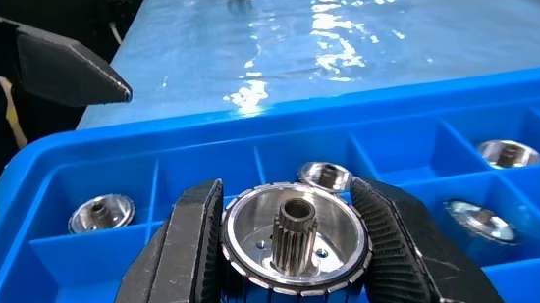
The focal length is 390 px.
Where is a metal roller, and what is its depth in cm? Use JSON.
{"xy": [297, 251], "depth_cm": 7.7}
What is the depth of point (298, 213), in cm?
8.2
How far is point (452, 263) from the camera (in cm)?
6.4
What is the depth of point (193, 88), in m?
0.386
